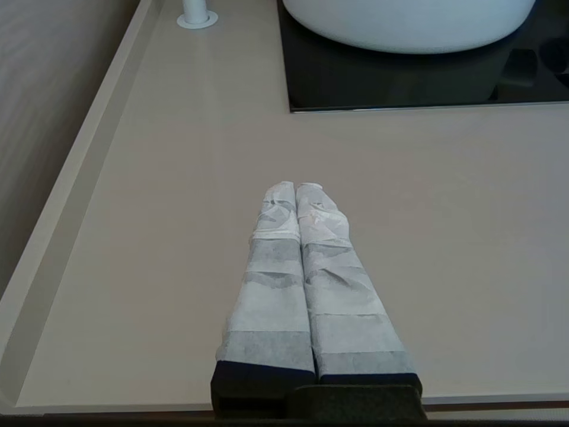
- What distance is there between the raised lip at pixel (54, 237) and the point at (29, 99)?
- 15.2cm
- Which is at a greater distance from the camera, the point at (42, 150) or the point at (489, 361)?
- the point at (42, 150)
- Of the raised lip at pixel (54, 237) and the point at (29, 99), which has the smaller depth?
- the raised lip at pixel (54, 237)
